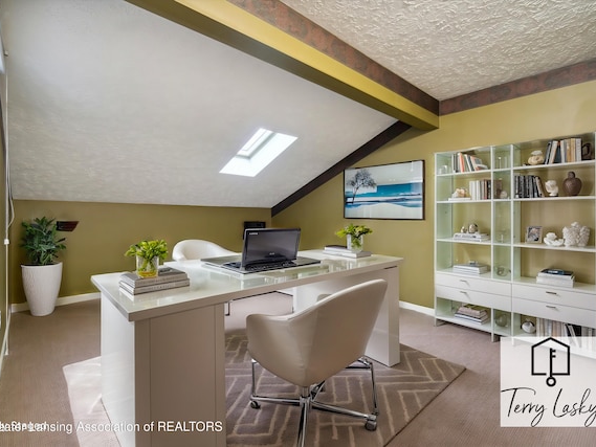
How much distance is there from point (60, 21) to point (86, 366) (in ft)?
7.65

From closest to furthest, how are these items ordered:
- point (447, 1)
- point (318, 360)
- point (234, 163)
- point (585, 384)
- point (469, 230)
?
point (318, 360) < point (447, 1) < point (585, 384) < point (469, 230) < point (234, 163)

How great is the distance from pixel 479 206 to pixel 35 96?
13.3 ft

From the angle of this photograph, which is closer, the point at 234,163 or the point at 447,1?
the point at 447,1

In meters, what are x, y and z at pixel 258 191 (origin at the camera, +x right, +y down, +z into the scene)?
(-0.60, -0.49, 4.82)

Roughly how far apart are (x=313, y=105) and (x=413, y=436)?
2817 mm

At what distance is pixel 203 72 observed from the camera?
8.14 ft

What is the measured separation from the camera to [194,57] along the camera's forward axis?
7.59 feet

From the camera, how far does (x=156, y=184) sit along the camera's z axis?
3.89 m

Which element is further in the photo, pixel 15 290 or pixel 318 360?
pixel 15 290

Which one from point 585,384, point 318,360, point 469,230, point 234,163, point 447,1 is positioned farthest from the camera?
point 234,163

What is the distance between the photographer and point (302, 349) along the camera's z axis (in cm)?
142

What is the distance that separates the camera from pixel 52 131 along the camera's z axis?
8.87 ft

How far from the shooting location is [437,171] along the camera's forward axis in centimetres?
343

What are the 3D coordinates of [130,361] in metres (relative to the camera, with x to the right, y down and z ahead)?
(-0.69, 0.57, 1.31)

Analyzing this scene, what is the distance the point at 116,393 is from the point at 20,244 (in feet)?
10.0

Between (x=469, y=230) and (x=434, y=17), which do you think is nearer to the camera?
(x=434, y=17)

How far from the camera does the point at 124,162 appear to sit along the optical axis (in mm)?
3326

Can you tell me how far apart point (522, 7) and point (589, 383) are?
249cm

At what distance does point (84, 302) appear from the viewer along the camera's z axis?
3934 millimetres

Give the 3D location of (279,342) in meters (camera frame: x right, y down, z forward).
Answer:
(-0.09, 0.55, 1.48)

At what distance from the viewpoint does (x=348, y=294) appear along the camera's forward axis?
56.7 inches

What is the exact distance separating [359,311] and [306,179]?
352 cm
